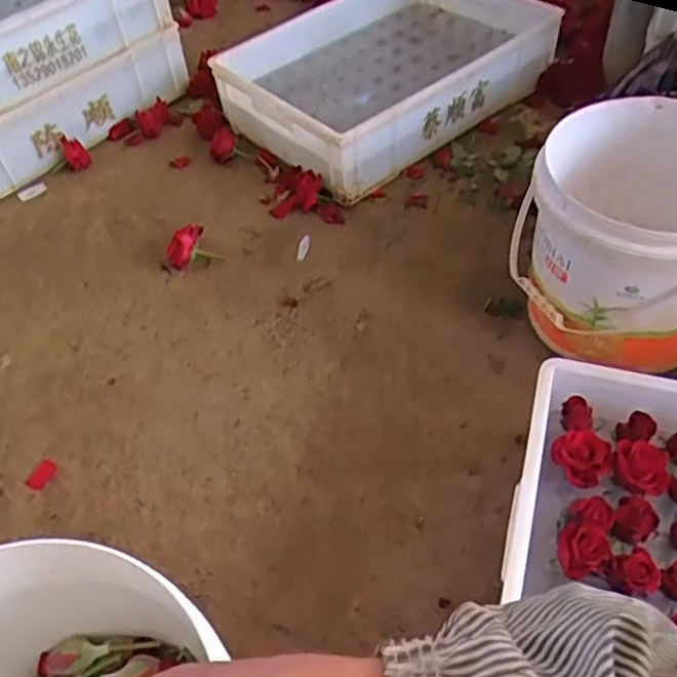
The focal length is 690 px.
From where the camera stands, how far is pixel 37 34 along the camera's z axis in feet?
4.118

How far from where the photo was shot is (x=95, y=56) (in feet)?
4.445

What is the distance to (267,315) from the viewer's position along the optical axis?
1144mm

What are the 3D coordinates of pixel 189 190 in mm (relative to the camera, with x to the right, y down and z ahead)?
(-291, -289, 1328)

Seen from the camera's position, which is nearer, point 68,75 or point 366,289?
point 366,289

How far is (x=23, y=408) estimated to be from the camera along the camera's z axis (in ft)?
3.400

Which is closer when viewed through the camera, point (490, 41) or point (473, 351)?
point (473, 351)

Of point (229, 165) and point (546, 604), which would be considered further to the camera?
point (229, 165)

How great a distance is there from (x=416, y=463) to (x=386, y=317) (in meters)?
0.267

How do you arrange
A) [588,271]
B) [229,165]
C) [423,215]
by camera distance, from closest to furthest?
[588,271] → [423,215] → [229,165]

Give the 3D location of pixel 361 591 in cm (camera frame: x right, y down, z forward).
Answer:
(2.8, 30.4, 83.1)

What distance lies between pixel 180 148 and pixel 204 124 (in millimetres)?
76

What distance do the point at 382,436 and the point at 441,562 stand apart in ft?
0.632

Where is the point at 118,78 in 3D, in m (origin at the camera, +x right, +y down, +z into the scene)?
(-0.460, -0.543, 1.418)

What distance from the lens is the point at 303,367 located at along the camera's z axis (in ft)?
3.486

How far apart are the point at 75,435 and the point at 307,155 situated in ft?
2.125

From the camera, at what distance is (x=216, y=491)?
93.2 cm

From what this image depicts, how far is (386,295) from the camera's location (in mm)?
1132

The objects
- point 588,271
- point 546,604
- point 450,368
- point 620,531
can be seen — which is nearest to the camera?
point 546,604

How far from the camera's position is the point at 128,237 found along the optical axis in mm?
1266

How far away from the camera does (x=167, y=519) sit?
905mm

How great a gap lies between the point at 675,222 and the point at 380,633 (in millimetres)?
850

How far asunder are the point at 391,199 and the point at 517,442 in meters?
0.560
